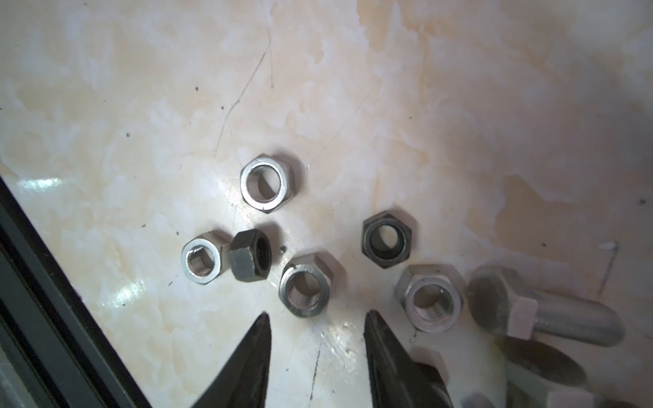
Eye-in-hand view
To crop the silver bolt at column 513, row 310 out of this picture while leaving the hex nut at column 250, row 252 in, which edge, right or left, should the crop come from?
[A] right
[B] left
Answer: [A]
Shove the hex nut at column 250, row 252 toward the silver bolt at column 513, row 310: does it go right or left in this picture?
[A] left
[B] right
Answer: [B]
